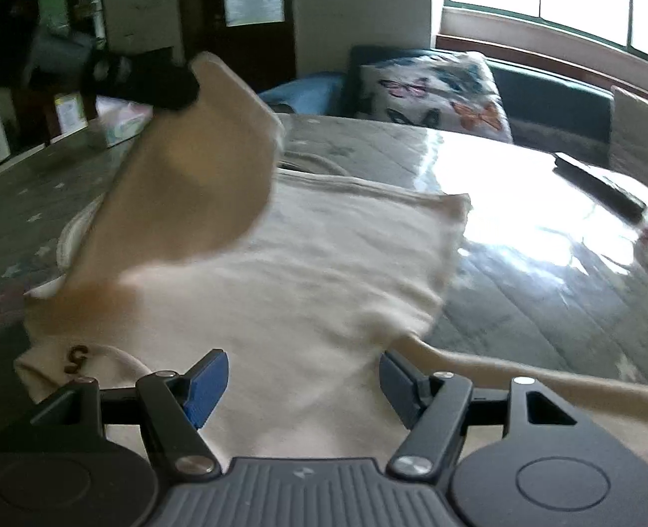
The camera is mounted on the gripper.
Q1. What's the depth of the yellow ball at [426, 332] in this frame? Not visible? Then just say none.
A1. none

Q2. Give the pixel coordinates of a sofa. Not visible? Then just say none.
A2. [552, 87]

Q3. Find the grey star-patterned table and give the pixel. Not visible? Then just say none.
A3. [527, 281]

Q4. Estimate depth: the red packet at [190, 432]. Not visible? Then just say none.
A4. none

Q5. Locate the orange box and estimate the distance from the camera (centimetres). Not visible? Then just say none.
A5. none

